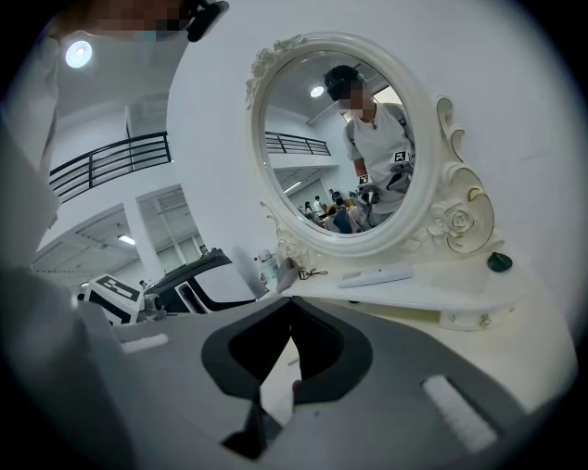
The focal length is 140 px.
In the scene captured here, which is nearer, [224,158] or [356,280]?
[356,280]

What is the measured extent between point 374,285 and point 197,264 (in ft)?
2.730

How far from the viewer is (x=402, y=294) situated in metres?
0.233

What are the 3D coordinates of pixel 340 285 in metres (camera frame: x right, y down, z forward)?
(0.124, 0.136, 0.353)

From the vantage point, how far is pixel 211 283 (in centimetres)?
68.1

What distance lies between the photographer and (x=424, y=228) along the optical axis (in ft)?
0.789

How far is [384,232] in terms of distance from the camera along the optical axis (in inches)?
11.84

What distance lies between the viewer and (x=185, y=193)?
1.694 m

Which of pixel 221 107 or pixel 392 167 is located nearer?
pixel 392 167

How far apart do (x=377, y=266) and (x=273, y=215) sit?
1.320ft

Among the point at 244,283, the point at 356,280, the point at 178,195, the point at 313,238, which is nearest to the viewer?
the point at 356,280

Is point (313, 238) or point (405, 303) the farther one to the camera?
point (313, 238)

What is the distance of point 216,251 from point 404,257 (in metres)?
0.991

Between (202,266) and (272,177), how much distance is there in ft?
2.000

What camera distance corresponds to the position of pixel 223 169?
0.678 metres

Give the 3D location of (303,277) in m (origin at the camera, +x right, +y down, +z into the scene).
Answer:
(0.035, 0.152, 0.487)

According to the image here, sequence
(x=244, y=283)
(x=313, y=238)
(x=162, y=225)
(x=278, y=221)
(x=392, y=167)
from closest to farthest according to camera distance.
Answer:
1. (x=392, y=167)
2. (x=313, y=238)
3. (x=278, y=221)
4. (x=244, y=283)
5. (x=162, y=225)

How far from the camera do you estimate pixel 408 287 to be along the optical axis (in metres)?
0.237

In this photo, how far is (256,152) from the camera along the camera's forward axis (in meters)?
0.468

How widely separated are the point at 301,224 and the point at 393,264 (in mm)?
303

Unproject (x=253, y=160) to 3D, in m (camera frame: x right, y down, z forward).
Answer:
(-0.153, -0.281, 0.480)

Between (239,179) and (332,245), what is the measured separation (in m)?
0.517

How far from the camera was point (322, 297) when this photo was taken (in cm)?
36.8
